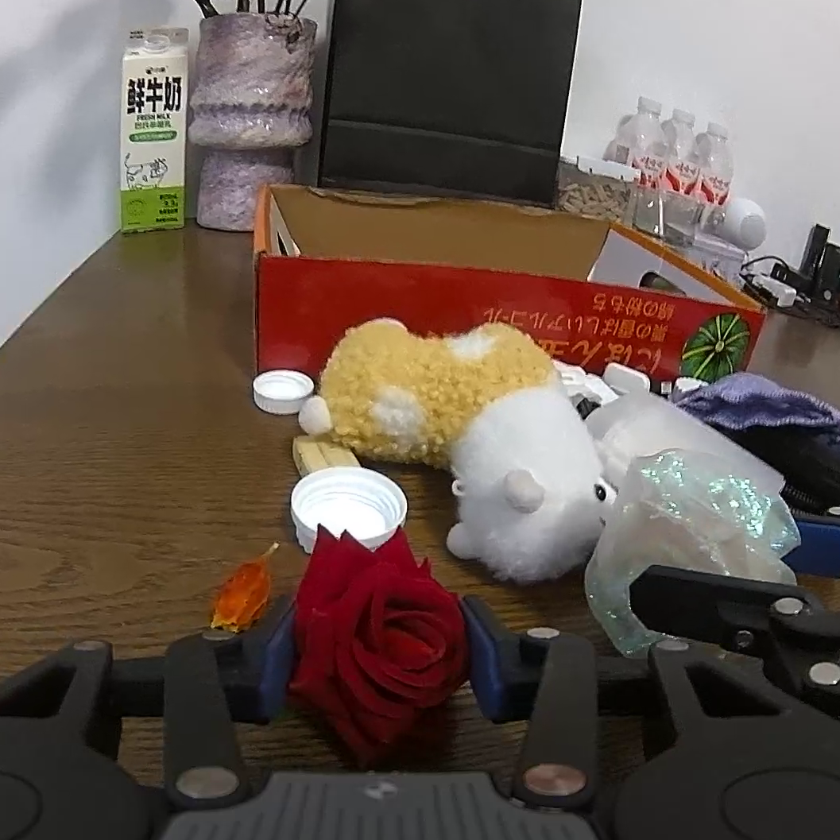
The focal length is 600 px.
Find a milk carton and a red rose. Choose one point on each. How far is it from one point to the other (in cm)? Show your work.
Milk carton: at (156, 61), depth: about 48.1 cm
Red rose: at (381, 635), depth: about 13.1 cm
Gap across the image: about 51.3 cm
Depth gap = 48.1 - 13.1 = 35.0 cm
Total distance = sqrt(gap across the image^2 + depth gap^2) = sqrt(51.3^2 + 35.0^2) = 62.1 cm
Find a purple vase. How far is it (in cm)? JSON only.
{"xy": [253, 68], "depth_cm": 48.1}
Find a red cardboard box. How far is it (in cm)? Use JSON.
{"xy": [341, 262], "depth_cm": 27.4}
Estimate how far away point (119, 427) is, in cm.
26.6
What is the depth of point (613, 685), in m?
0.094
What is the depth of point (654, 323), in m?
0.323
